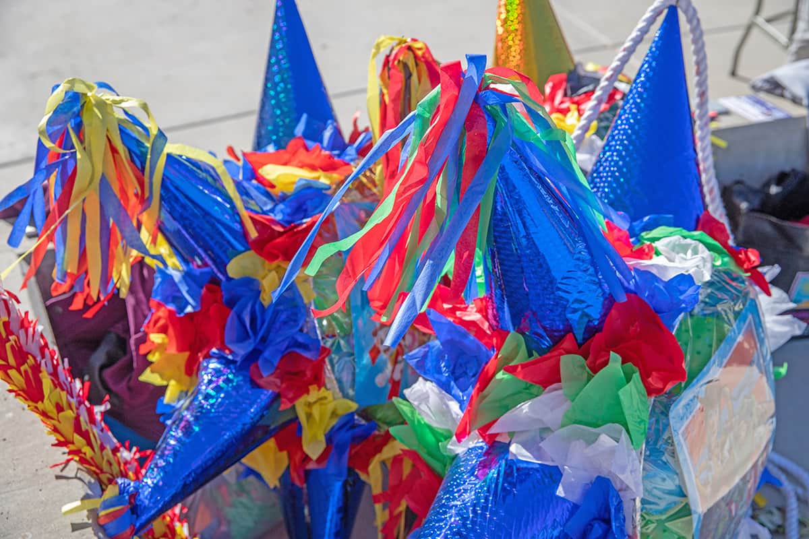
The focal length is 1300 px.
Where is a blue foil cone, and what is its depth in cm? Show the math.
Pixel: (654, 141)
Edge pixels: (644, 217), (668, 8)
Span in pixels = sqrt((668 - 644)^2 + (217 - 8)^2) = 210 px
Actual span ≈ 27.0 cm
Depth = focal length * actual span / span in pixels = 1300 * 27.0 / 210 = 167.1 cm
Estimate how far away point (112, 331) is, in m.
2.081
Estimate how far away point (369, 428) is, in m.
1.770
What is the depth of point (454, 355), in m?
1.571
